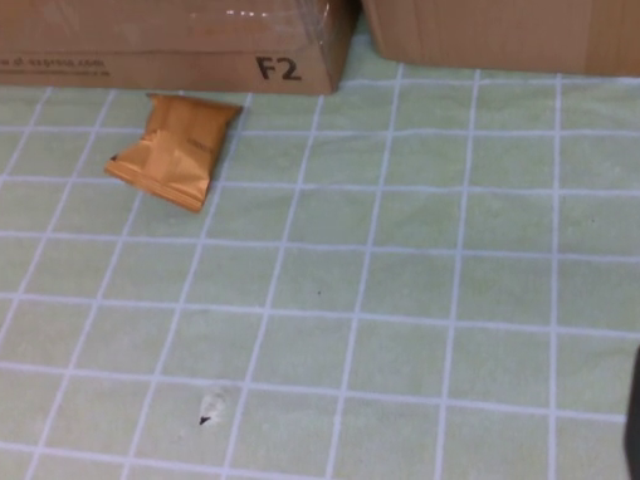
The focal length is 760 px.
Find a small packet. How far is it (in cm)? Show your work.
Location: (169, 165)
Edge pixels: (151, 194), (189, 97)
Size in pixels = √((189 − 151)² + (194 − 97)²) = 104 px
Real size ≈ 6.5 cm
Distance from the camera = focal length × real size ÷ size in pixels = 760 × 6.5 ÷ 104 = 47.5 cm
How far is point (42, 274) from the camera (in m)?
0.427
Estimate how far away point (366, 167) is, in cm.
43.5
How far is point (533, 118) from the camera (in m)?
0.436
